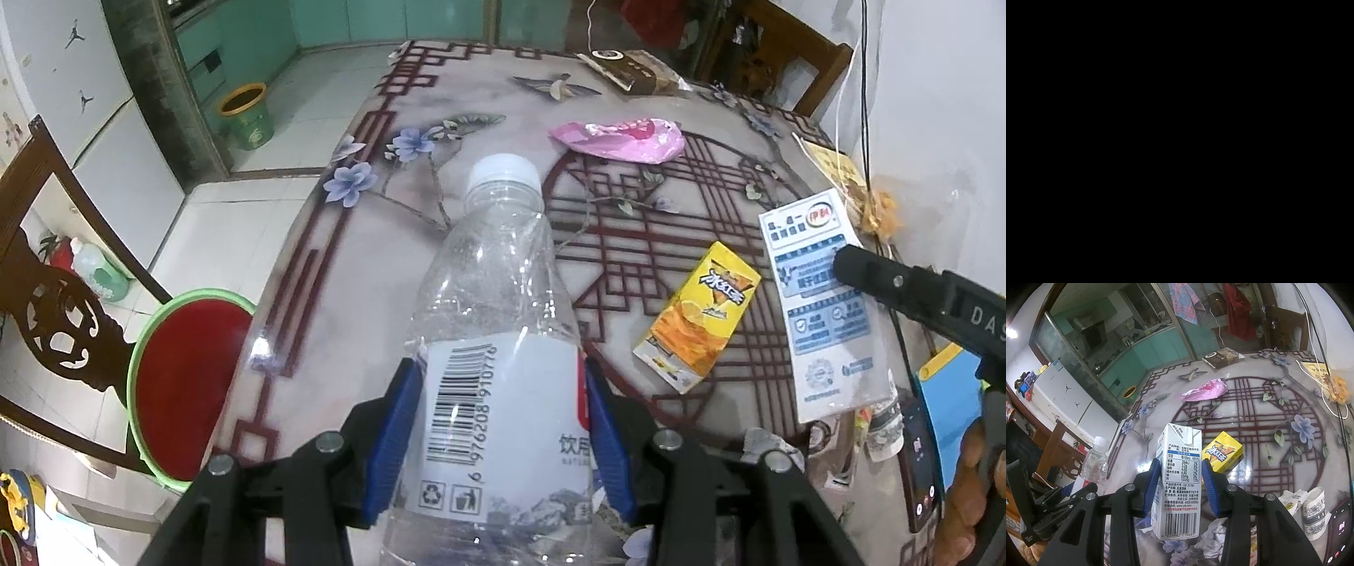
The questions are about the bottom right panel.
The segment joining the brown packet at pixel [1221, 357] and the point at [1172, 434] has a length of 0.48 meters.
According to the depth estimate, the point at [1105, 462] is 0.21 meters from the camera.
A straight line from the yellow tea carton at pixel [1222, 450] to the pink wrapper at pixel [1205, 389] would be 0.21 meters long.
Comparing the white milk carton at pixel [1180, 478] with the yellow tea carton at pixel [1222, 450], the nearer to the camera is the white milk carton.
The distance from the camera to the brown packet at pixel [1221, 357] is 0.46 meters.
